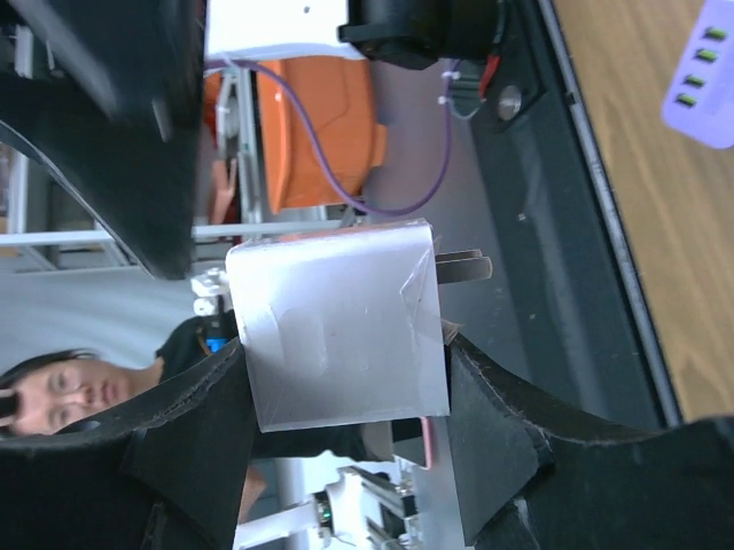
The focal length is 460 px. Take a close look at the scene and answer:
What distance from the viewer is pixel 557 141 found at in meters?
0.369

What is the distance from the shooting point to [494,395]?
8.8cm

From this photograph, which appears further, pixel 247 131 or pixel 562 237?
pixel 247 131

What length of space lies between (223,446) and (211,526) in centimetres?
1.6

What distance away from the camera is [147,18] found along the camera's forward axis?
0.075m

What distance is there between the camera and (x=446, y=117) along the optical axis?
534 millimetres

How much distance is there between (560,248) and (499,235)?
88 millimetres

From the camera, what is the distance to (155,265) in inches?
5.85

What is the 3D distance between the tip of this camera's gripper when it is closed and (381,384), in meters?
0.025

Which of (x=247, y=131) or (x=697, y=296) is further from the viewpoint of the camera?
(x=247, y=131)

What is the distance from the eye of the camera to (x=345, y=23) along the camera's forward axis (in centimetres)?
36.6

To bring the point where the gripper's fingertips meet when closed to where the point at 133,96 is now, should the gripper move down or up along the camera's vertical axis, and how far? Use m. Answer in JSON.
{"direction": "up", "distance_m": 0.051}

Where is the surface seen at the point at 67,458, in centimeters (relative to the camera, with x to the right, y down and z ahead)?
(-3.5, 2.1, 5.2)

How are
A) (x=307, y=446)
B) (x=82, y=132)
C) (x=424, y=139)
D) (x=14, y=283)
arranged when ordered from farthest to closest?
1. (x=14, y=283)
2. (x=307, y=446)
3. (x=424, y=139)
4. (x=82, y=132)

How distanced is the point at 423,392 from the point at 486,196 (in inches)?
15.04

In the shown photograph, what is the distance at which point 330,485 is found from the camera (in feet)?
3.381

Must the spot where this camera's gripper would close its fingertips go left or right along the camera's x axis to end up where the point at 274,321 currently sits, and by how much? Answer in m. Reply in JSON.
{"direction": "left", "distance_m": 0.021}

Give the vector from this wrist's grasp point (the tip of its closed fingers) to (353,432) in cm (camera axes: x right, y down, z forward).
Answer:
(-3.0, 33.8, 90.0)

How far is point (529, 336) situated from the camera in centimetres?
42.7

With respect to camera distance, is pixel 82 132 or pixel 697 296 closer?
pixel 82 132

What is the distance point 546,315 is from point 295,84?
0.517 meters

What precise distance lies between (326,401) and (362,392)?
0.011 m

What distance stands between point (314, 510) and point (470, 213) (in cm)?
81.9

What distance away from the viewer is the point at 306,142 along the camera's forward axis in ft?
2.327

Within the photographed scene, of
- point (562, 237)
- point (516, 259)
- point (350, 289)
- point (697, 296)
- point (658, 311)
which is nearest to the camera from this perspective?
point (350, 289)

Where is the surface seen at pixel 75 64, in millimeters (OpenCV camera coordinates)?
(-52, -38, 79)

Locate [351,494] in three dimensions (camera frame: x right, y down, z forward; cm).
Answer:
(-3.9, 47.2, 98.6)
